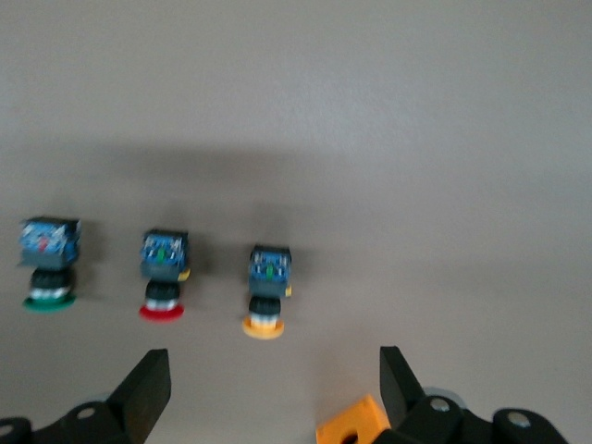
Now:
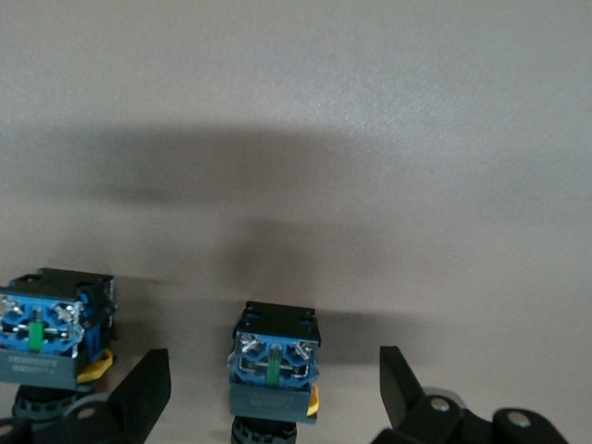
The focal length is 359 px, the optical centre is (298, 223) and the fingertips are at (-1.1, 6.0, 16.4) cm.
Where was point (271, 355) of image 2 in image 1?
[268, 265]
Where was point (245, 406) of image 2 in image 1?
[256, 290]
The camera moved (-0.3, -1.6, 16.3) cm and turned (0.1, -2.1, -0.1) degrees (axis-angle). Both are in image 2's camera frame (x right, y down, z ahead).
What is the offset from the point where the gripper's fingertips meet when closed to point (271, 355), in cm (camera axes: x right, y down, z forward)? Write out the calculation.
Match in image 1: (268, 265)
Lens distortion: small
Without the rotation = (268, 265) rotated by (-0.1, 2.1, 0.1) degrees = (281, 265)
Parallax in y = 265 − 355 = -90 px
Pixels from centre = 265 − 223 = 42 px
Depth = (focal length × move down − pixels from centre × move ahead) ÷ parallax = (359 × (-1.6) − 42 × 16.3) ÷ (-90) = (-574.4 − 684.6) ÷ (-90) = -1259 ÷ (-90) = 14.0 cm
Right of the camera = (x − centre x) × depth ÷ focal length = (271 − 298) × 14.0 ÷ 359 = -1.1 cm
Down from the camera = (y − centre y) × depth ÷ focal length = (355 − 223) × 14.0 ÷ 359 = 5.1 cm
From the fingertips = (right, down, depth) − fingertips = (-1.1, 5.1, 14.0) − (-1.1, 6.0, 16.4) = (0.0, -0.9, -2.4) cm
Would closing now pinch that exact spot? maybe
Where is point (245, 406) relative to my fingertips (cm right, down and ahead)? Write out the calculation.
Match in image 1: (256, 290)
Lens distortion: small
Without the rotation = (256, 290) rotated by (-0.1, 2.1, 0.1) degrees = (269, 290)
Parallax in y = 290 − 406 = -116 px
Pixels from centre = 290 − 223 = 67 px
Depth = (focal length × move down − pixels from centre × move ahead) ÷ parallax = (359 × (-1.6) − 67 × 16.3) ÷ (-116) = (-574.4 − 1092.1) ÷ (-116) = -1666.5 ÷ (-116) = 14.4 cm
Right of the camera = (x − centre x) × depth ÷ focal length = (245 − 298) × 14.4 ÷ 359 = -2.1 cm
Down from the camera = (y − centre y) × depth ÷ focal length = (406 − 223) × 14.4 ÷ 359 = 7.3 cm
From the fingertips = (right, down, depth) − fingertips = (-2.1, 7.3, 14.4) − (-1.1, 6.0, 16.4) = (-1.0, 1.3, -2.0) cm
Would closing now pinch that exact spot? maybe
